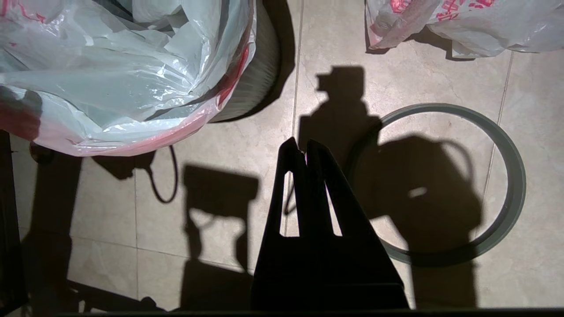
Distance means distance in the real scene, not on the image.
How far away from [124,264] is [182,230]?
0.543 ft

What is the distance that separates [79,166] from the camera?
0.588 meters

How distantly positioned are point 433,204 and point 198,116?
39.2 cm

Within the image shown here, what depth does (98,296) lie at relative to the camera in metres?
0.618

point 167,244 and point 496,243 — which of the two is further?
point 167,244

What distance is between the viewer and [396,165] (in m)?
0.450

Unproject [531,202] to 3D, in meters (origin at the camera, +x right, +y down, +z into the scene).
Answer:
(0.368, 0.066, 0.416)

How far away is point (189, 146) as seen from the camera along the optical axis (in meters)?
0.525

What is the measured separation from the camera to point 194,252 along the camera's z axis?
0.553 metres

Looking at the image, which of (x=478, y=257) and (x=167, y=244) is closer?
(x=478, y=257)

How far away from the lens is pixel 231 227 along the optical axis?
20.81 inches

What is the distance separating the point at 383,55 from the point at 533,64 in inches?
7.97

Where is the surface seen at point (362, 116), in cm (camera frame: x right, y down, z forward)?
(12.6, -6.7, 45.0)

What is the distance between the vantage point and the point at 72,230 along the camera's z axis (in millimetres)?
612

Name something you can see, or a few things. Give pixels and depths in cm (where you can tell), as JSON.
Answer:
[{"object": "tiled floor", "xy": [441, 83], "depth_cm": 42.0}, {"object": "thin grey hoop", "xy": [506, 185]}, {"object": "small black round bin", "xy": [260, 66], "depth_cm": 34.8}]

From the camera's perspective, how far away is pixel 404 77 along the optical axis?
0.430m

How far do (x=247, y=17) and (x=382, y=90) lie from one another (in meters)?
0.295
